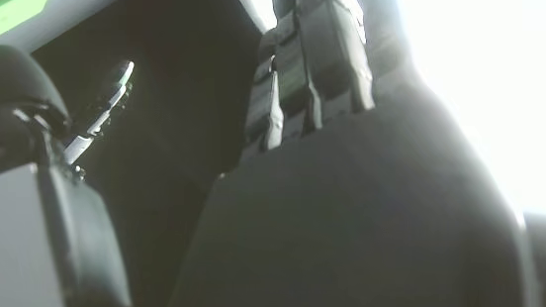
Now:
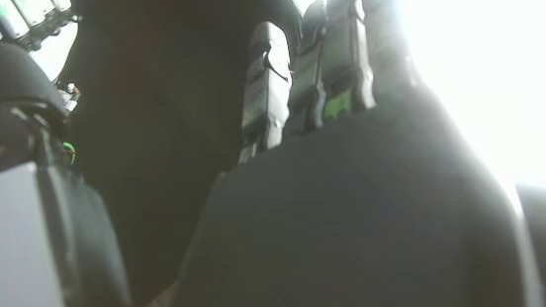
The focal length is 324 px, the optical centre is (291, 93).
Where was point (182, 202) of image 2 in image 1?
[181, 264]
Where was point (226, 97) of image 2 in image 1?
[220, 150]
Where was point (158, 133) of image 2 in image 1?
[155, 192]
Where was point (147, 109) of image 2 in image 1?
[143, 169]
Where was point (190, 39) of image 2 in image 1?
[183, 96]
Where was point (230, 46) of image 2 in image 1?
[223, 100]
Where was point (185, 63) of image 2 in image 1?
[179, 121]
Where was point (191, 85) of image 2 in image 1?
[186, 141]
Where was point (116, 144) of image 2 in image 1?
[112, 207]
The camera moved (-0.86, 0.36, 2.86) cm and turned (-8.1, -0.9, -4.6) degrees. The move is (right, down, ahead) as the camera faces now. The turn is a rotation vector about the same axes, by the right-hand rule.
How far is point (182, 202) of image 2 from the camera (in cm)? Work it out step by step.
Same point in image 1: (181, 264)
Lens distortion: small
With the camera's turn undone = (181, 264) rotated by (8.1, 0.9, 4.6) degrees = (182, 200)
Shift in y = 200 − 202 = -2 px, too small to triangulate
Estimated depth ≈ 96.0 cm
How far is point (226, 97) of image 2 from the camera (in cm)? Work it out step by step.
Same point in image 1: (220, 150)
Lens distortion: small
With the camera's turn undone = (220, 150) rotated by (8.1, 0.9, 4.6) degrees = (224, 98)
Shift in x = 224 − 226 = -2 px, too small to triangulate
Estimated depth ≈ 90.8 cm
